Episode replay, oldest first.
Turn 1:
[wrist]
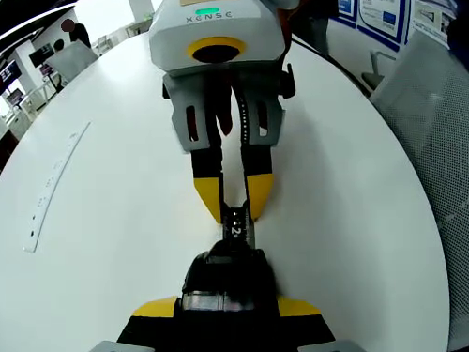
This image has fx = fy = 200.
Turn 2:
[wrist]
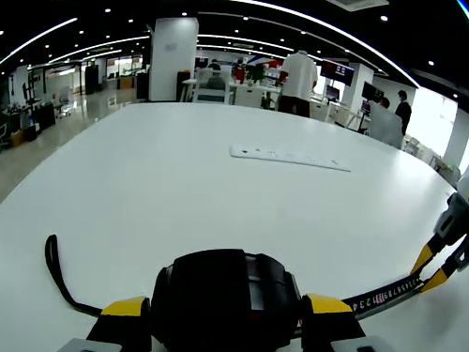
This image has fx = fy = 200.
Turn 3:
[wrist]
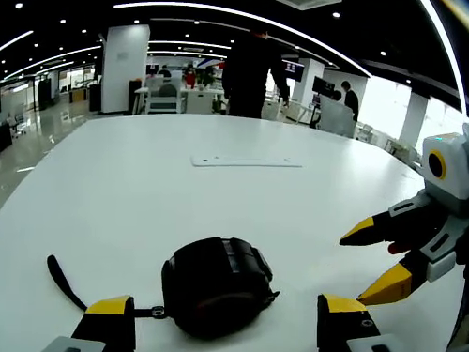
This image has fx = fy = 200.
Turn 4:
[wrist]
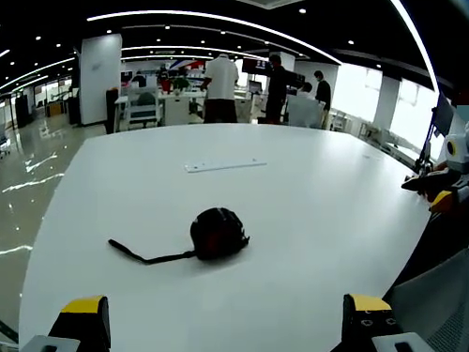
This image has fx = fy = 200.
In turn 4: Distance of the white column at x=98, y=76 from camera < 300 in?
Yes
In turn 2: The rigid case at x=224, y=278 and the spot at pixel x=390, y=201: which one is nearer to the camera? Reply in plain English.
Of the rigid case at x=224, y=278 and the spot at pixel x=390, y=201, the one in front from the camera's view is the rigid case at x=224, y=278.
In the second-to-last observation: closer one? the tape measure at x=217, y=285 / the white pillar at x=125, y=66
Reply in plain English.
Of the tape measure at x=217, y=285 and the white pillar at x=125, y=66, the shallower in depth is the tape measure.
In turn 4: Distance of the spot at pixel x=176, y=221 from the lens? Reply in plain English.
Along the camera's viewing axis, the spot at pixel x=176, y=221 is 15.9 in out.
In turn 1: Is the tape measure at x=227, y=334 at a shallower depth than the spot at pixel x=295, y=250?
Yes
